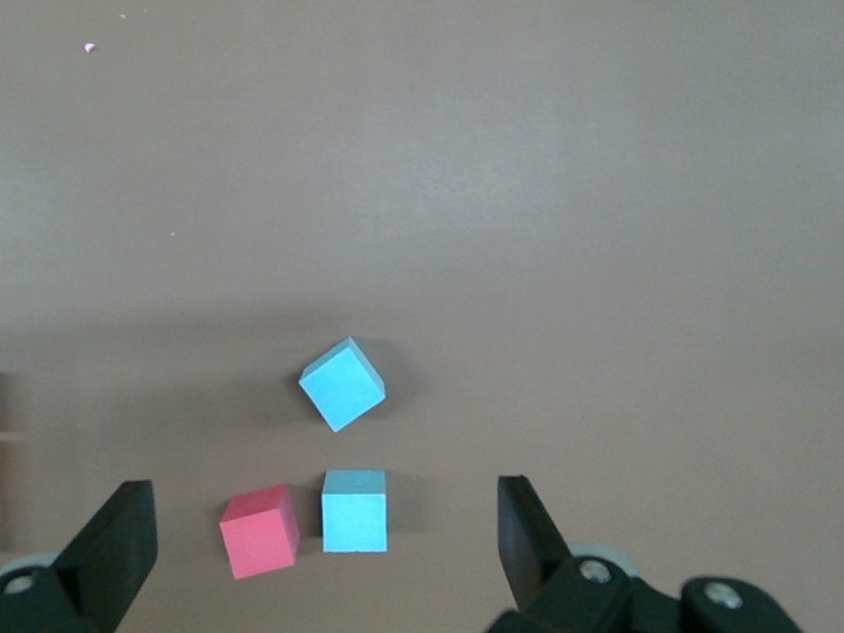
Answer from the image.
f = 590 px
- From the fingertips, how would one move along the gripper's axes to arrive at the red block located at x=261, y=531? I need it in m.
- 0.087 m left, 0.233 m down, 0.373 m forward
- How far off is the light blue cube located at x=354, y=493 from whoever took this picture? I need it in m.
- approximately 0.566 m
- Teleop check: in the wrist view, should I jog up or down to line up with the light blue cube located at x=354, y=493, and how far? I need it in m.
- 0.199 m down
